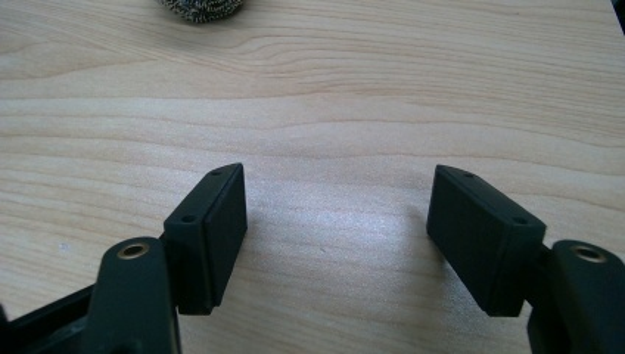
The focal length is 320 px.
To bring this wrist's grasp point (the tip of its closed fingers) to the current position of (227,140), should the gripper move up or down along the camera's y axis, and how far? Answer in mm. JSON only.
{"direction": "up", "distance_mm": 20}

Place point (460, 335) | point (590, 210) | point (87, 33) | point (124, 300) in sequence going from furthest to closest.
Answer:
point (87, 33)
point (590, 210)
point (460, 335)
point (124, 300)

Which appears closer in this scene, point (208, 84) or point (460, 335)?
point (460, 335)

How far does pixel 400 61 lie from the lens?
147mm

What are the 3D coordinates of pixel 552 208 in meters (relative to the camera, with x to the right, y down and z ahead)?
(0.085, 0.011, 0.113)

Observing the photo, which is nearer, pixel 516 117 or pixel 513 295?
pixel 513 295

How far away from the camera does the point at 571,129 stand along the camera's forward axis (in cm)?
13.1

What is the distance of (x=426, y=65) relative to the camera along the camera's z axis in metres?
0.146

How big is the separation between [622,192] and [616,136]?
2.7 cm

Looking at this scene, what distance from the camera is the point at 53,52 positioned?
0.478ft

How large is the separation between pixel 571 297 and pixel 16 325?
3.70 inches

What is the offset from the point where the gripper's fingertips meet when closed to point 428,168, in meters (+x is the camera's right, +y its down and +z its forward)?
(0.035, -0.009, 0.007)

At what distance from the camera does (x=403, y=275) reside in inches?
3.95

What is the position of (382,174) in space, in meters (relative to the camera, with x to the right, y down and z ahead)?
(0.026, -0.001, 0.118)

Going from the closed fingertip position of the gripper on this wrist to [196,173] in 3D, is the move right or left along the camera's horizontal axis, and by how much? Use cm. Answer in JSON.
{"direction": "left", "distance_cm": 5.1}

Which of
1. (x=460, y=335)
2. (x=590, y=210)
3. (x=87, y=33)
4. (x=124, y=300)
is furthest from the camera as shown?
(x=87, y=33)

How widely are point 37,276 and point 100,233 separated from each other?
0.80 inches

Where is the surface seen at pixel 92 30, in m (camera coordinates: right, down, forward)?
(-0.106, -0.071, 0.153)

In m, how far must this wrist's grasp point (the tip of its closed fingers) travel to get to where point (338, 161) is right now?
0.015

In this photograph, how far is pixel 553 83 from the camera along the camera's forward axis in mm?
142

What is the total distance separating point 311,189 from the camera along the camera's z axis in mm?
115

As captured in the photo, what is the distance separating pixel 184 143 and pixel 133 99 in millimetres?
34

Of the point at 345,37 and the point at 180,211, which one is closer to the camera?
the point at 180,211

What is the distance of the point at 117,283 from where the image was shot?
5.3 centimetres

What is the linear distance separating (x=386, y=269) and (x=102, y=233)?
3.68 inches

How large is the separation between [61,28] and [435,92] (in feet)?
0.586

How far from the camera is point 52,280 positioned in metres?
0.098
